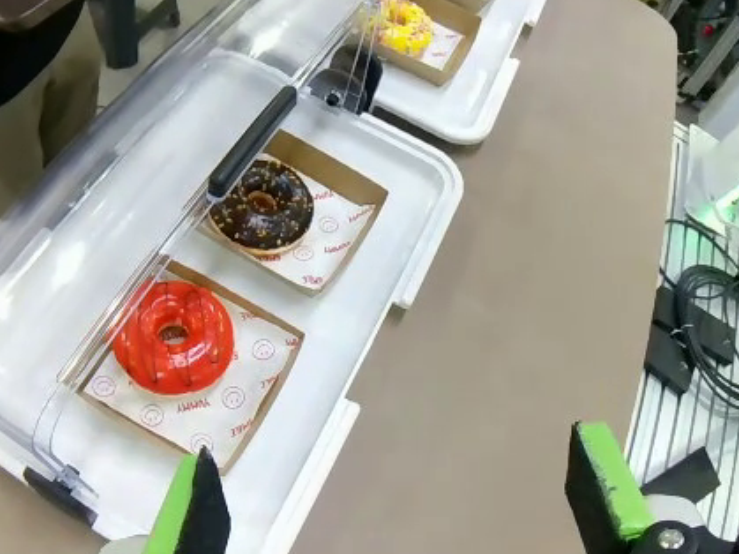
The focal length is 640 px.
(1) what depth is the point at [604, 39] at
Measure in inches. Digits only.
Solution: 34.3
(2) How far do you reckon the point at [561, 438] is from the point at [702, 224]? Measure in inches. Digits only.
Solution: 23.1
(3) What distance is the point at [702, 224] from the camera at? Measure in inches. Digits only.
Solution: 37.0
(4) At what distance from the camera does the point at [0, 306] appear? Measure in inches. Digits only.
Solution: 12.4
